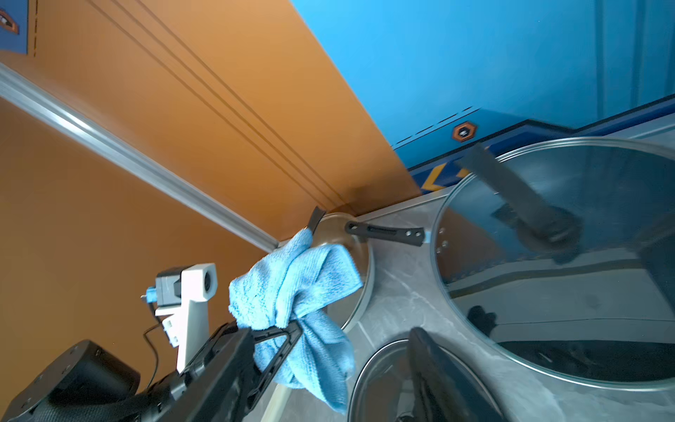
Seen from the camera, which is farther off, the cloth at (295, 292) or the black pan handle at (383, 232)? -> black pan handle
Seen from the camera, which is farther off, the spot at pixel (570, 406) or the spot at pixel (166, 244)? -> spot at pixel (166, 244)
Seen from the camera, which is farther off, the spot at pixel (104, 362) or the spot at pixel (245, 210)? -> spot at pixel (245, 210)
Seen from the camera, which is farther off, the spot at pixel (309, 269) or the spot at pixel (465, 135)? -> spot at pixel (465, 135)
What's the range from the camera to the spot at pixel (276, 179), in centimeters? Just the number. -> 66.8
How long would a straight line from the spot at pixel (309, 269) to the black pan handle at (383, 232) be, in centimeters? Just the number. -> 28.9
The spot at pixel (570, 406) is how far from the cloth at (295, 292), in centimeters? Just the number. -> 36.3
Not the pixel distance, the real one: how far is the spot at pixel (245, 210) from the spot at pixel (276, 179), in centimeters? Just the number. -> 22.4
